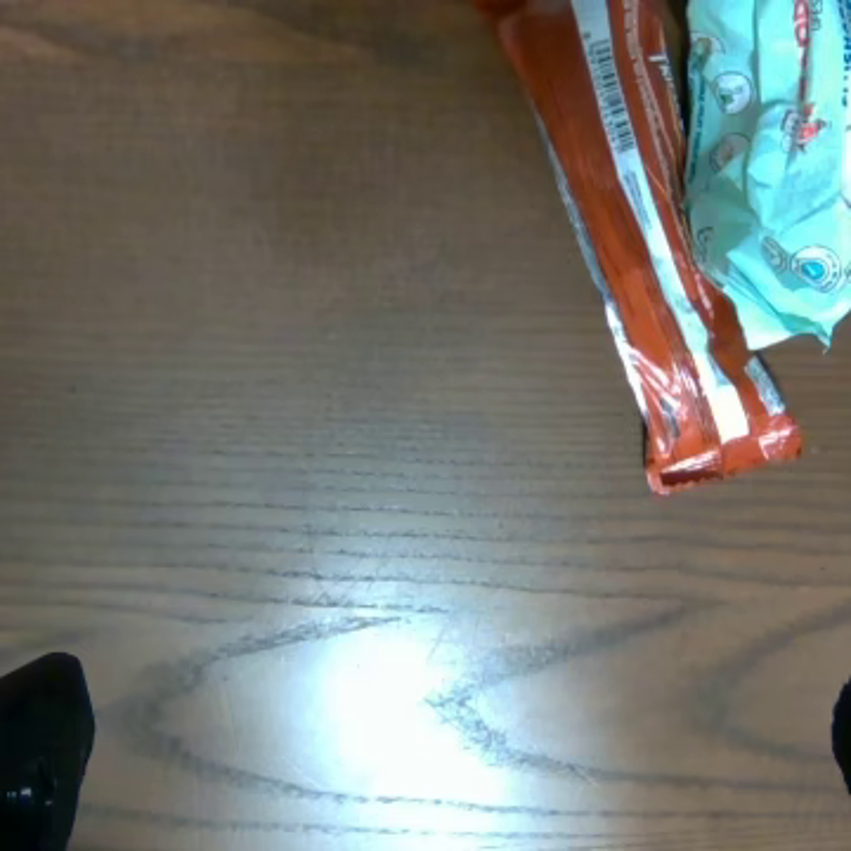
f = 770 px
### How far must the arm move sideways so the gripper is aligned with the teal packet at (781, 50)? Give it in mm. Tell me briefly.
Approximately 87 millimetres right.

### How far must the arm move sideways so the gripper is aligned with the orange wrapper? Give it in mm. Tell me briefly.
Approximately 36 millimetres right.

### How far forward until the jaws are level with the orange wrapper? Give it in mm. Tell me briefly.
I'd say 168 millimetres.

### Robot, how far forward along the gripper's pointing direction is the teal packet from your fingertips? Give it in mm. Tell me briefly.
157 millimetres.

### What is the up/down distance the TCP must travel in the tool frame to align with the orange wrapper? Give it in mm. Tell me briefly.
Around 73 millimetres up, I think.

